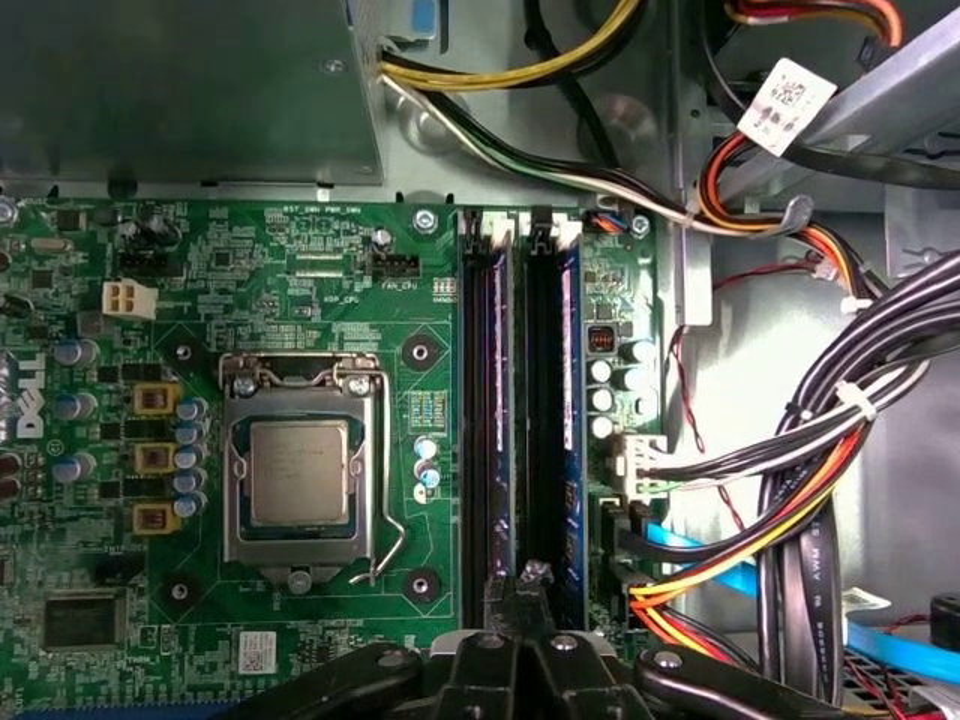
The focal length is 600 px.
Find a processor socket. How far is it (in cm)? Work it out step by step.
Location: (297, 456)
Edge pixels: (299, 420), (299, 524)
Size in pixels = 524 - 420 = 104 px
Physical size ~ 3.2 cm
Distance = focal length * physical size / size in pixels = 600 * 3.2 / 104 = 18.5 cm
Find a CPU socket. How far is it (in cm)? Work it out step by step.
Location: (305, 428)
Edge pixels: (304, 354), (308, 588)
Size in pixels = sqrt((308 - 304)**2 + (588 - 354)**2) = 234 px
Physical size ~ 7.4 cm
Distance = focal length * physical size / size in pixels = 600 * 7.4 / 234 = 19.0 cm
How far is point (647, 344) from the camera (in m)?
0.195
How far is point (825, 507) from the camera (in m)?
0.155
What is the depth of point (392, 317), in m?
0.196
